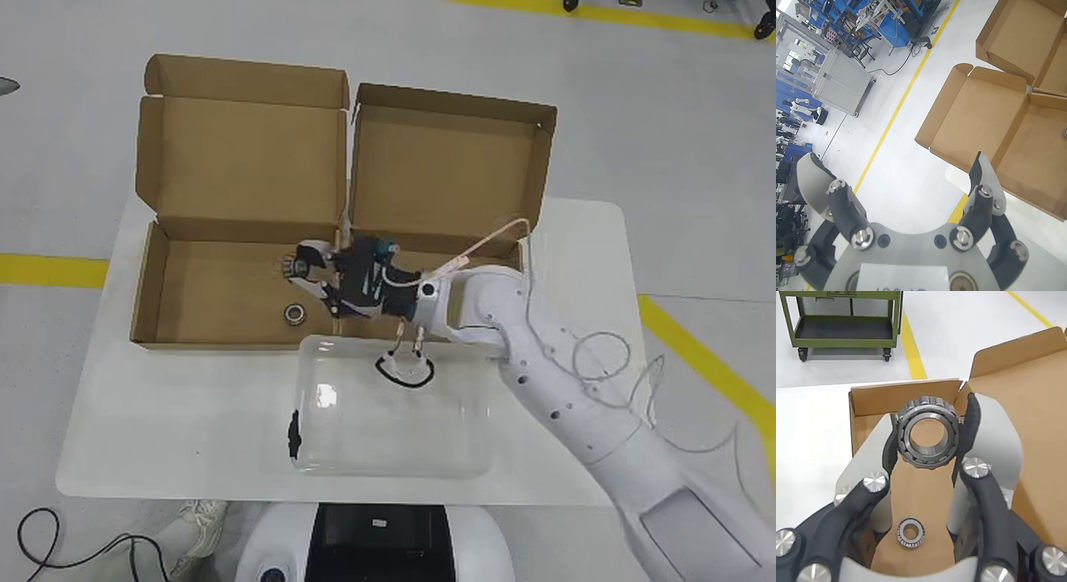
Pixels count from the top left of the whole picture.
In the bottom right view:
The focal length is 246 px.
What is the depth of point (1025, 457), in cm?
33.9
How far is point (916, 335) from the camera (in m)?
1.794
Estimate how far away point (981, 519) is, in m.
0.072
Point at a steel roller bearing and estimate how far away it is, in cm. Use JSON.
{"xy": [927, 436], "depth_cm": 44.3}
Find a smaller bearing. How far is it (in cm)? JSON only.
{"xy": [911, 533], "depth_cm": 32.9}
